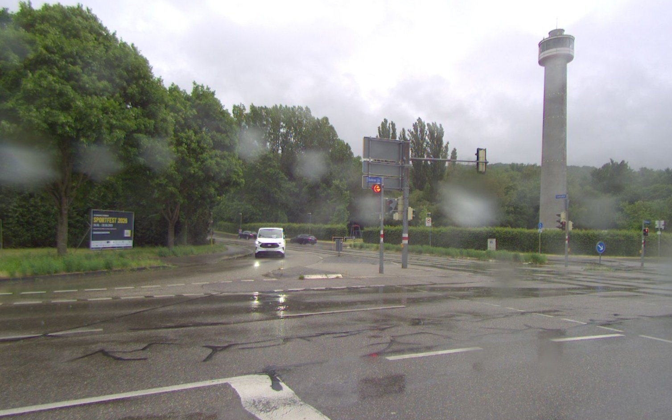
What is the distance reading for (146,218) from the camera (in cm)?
4077

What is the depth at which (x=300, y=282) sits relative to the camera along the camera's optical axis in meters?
13.0

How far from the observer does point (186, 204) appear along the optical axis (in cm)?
4356

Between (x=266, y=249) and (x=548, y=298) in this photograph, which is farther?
(x=266, y=249)

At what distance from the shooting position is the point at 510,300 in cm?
1017

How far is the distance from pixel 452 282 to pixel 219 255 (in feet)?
47.4

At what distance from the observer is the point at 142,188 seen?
31156mm

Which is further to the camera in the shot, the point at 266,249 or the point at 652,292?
the point at 266,249

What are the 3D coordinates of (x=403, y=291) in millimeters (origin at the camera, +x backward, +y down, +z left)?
(-21426, 3860, -3302)

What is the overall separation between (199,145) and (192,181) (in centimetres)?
272

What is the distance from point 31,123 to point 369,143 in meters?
14.3

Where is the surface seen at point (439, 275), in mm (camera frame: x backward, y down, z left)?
(-16487, 2360, -3900)

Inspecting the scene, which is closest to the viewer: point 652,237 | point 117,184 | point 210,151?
point 117,184

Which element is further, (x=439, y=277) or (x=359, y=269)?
(x=359, y=269)

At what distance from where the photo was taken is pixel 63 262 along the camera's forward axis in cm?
1487

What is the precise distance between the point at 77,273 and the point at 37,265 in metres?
1.32

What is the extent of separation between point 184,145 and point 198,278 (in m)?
17.7

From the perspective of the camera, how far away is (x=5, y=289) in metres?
13.2

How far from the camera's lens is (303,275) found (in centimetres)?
1466

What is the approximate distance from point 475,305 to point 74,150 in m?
21.1

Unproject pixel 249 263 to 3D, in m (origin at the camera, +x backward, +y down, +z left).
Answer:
(-19.87, 2.35, 3.94)

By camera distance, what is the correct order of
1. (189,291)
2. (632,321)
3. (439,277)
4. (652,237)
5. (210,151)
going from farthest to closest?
(652,237), (210,151), (439,277), (189,291), (632,321)

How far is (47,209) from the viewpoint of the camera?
124ft
